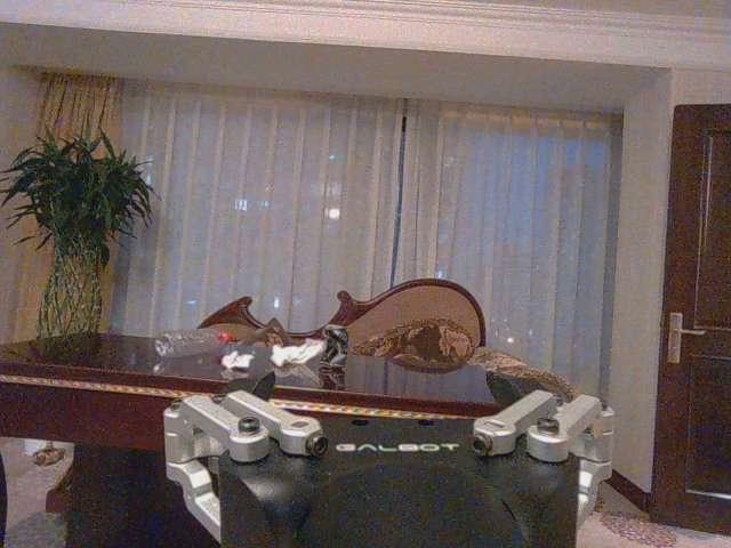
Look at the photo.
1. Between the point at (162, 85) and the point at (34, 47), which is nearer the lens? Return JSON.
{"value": "point at (34, 47)"}
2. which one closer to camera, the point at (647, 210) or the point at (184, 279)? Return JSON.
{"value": "point at (647, 210)"}
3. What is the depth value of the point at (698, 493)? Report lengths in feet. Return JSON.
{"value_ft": 6.8}
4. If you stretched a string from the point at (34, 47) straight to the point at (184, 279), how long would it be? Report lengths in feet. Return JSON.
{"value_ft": 5.5}
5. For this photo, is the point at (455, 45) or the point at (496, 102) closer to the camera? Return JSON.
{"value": "point at (455, 45)"}
